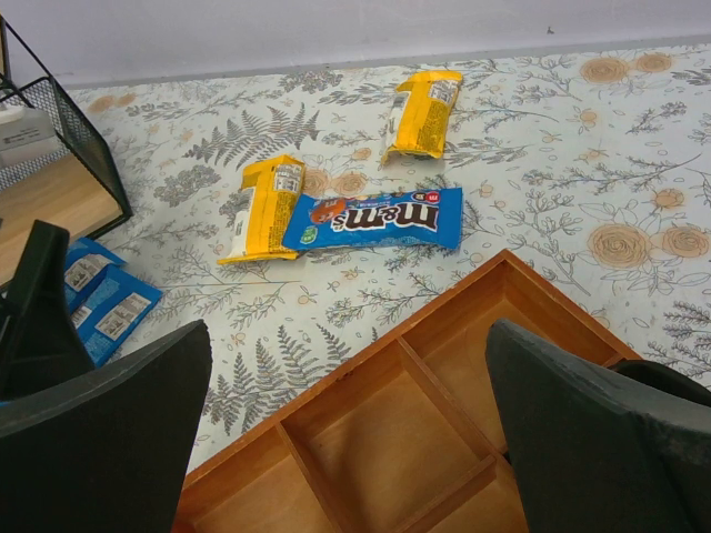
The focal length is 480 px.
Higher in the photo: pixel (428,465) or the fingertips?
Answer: the fingertips
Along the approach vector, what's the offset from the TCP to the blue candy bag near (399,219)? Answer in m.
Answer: approximately 0.181 m
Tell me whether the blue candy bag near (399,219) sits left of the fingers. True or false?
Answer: false
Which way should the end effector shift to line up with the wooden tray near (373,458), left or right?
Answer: right
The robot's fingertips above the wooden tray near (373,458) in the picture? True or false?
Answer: true
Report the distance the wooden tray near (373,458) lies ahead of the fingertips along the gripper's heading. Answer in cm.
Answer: approximately 1.7 cm
